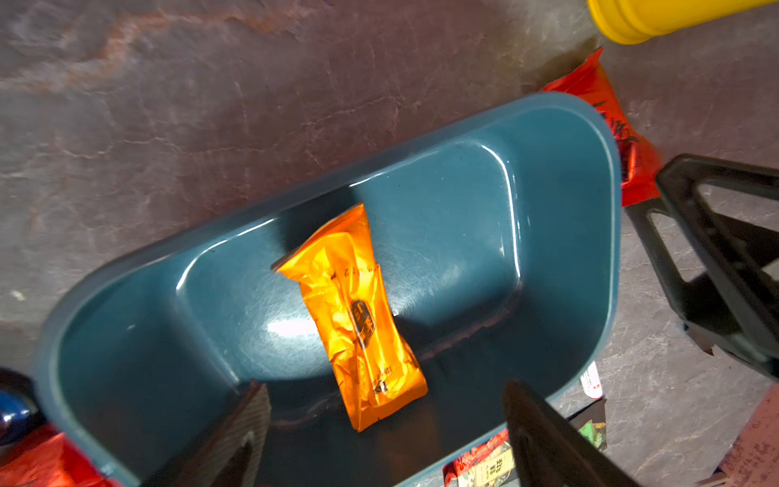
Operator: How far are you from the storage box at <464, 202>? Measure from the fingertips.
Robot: 125 mm
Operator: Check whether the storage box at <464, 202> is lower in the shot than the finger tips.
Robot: no
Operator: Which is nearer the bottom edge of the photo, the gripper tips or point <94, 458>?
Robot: point <94, 458>
